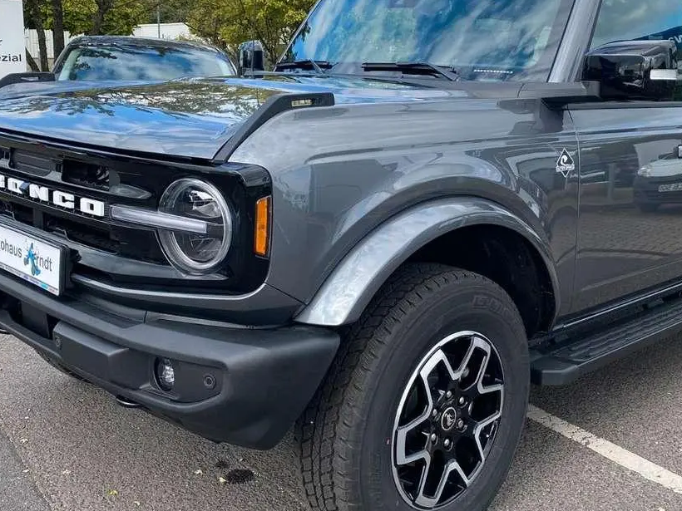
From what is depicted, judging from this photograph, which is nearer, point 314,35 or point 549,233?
point 549,233

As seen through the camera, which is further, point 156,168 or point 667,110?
point 667,110

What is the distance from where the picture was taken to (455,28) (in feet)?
10.7

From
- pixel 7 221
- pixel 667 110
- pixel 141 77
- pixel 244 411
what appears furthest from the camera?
pixel 141 77

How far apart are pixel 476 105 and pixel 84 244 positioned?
131 cm

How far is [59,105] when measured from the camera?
2.69 m

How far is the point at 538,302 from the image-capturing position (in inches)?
116

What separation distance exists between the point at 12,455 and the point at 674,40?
3278 millimetres

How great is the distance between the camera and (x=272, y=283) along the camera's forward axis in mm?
2115

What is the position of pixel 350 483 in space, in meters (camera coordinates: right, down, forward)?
(0.03, 0.64, 2.30)

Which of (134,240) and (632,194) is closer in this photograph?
(134,240)

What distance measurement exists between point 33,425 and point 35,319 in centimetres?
107

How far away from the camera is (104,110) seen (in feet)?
8.19

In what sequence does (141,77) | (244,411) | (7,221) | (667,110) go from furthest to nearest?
(141,77) → (667,110) → (7,221) → (244,411)

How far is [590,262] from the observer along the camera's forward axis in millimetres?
3037

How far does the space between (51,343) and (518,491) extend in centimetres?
171

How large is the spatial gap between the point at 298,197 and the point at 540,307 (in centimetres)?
125

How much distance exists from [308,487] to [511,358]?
31.9 inches

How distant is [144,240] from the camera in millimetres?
2259

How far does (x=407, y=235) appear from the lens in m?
2.31

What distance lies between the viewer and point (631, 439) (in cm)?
343

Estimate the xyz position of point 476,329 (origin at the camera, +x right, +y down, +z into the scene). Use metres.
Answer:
(0.43, 0.23, 2.56)

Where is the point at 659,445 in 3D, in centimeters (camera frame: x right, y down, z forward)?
(133, 80, 338)
